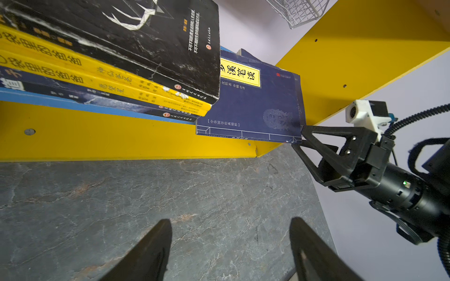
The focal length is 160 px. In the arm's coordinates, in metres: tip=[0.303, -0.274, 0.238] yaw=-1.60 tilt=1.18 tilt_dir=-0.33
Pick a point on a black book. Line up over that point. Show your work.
Black book: pixel (136, 36)
Where the gripper would land: (140, 248)
Error right in the picture ≈ -0.087 m
Error up in the picture ≈ 0.130 m
Picture right, in the arm's axes = (cos(yaw), sin(yaw)) = (cos(-1.60), sin(-1.60)) = (-0.029, -1.000)
Picture up, in the arm's axes = (-sin(yaw), cos(yaw)) = (1.000, -0.029)
Move = error right × picture right + error up × picture up = -0.087 × (-0.029, -1.000) + 0.130 × (1.000, -0.029) = (0.133, 0.083) m
Goal = tip + move = (0.303, -0.274) + (0.133, 0.083) = (0.436, -0.191) m
Distance to move = √(0.133² + 0.083²) = 0.157 m
Lined up already (within 0.02 m)? 0.157 ≥ 0.02, so no
